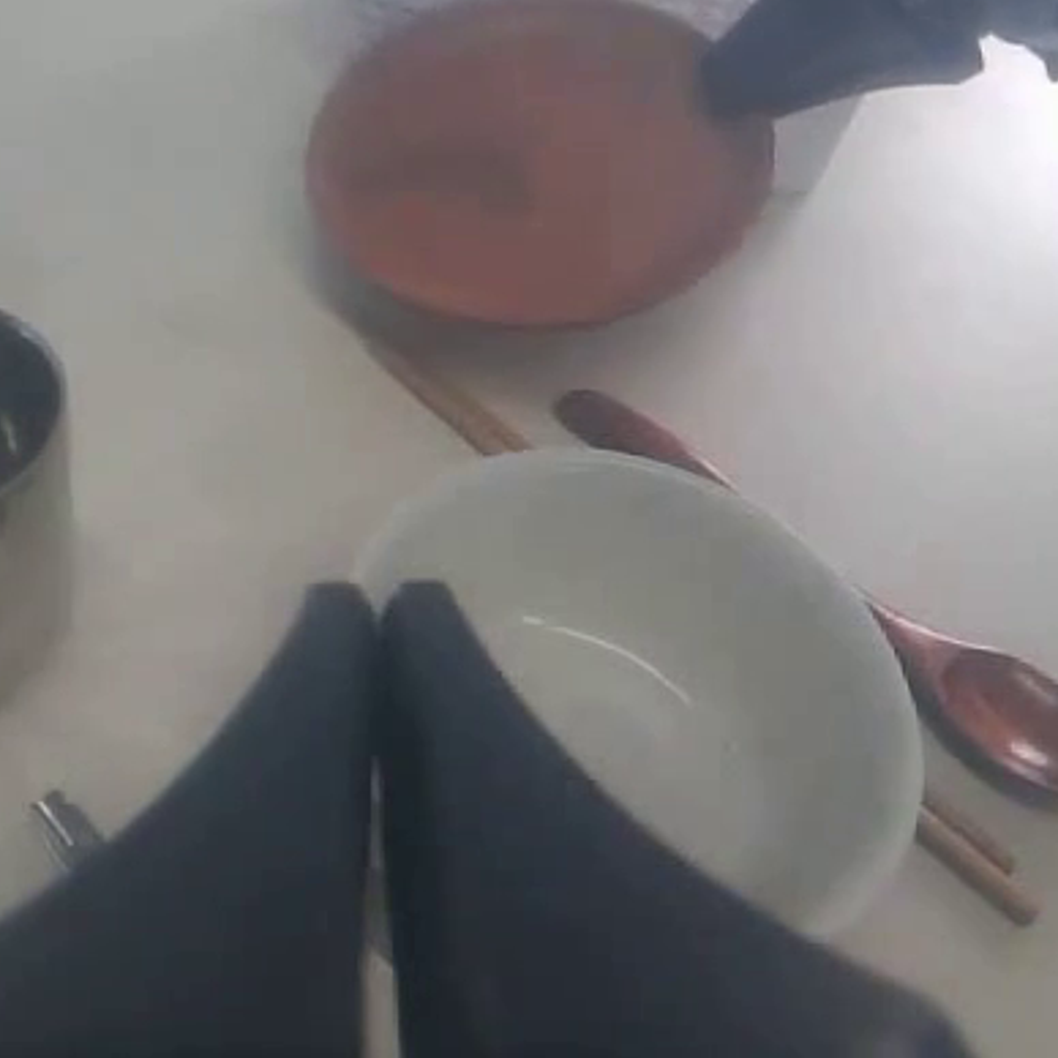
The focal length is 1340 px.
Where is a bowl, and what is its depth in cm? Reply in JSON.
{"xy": [723, 683], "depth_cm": 34.3}
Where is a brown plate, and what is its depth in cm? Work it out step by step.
Pixel: (522, 164)
Endpoints: (309, 159), (773, 159)
Apparent span = 773 − 309 = 464 px
Actual span ≈ 15.0 cm
Distance = focal length × actual span / apparent span = 1340 × 15.0 / 464 = 43.3 cm
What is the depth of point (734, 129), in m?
0.437
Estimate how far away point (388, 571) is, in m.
0.315
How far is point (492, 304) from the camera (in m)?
0.420
